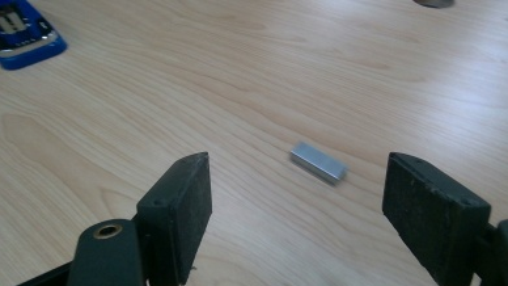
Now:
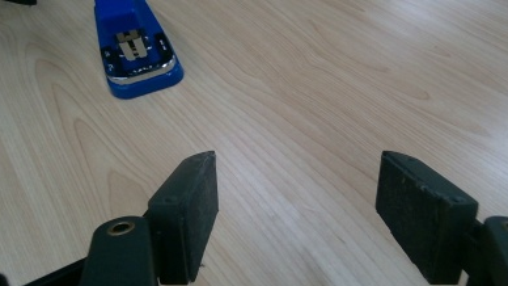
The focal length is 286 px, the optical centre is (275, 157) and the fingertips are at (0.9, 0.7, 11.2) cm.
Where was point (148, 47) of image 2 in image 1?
[27, 24]
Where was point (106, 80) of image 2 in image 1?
out of view
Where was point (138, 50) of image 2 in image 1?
[16, 25]
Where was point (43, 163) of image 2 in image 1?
out of view
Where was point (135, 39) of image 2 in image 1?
[9, 13]
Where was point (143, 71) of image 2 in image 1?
[26, 43]
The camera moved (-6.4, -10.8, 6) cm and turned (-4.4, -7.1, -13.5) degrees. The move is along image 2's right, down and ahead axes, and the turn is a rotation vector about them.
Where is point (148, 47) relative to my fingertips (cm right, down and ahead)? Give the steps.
In image 1: (27, 24)
Lens distortion: small
Without the rotation = (27, 24) rotated by (4.4, 7.1, 13.5) degrees = (111, -39)
Parallax in y = -39 - 47 = -86 px
Pixels from centre = -39 - 157 = -196 px
Depth = (focal length × move down - pixels from centre × move ahead) / parallax = (286 × (-10.8) - (-196) × 6) / (-86) = (-3088.8 - (-1176)) / (-86) = -1912.8 / (-86) = 22.2 cm
Right of the camera ≈ -10.0 cm
Down from the camera ≈ -8.6 cm
From the fingertips = (right, down, depth) - fingertips = (-10.0, -8.6, 22.2) - (0.9, 0.7, 11.2) = (-10.9, -9.3, 11.0) cm
Would closing now pinch that exact spot? no
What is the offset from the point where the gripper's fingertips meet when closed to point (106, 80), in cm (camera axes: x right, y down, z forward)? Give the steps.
In image 1: out of view, so can't triangulate
Estimated depth ≈ 22.2 cm
Right of the camera ≈ -13.3 cm
Down from the camera ≈ -6.0 cm
From the fingertips = (right, down, depth) - fingertips = (-13.3, -6.0, 22.2) - (0.9, 0.7, 11.2) = (-14.2, -6.7, 11.0) cm
Would closing now pinch that exact spot? no
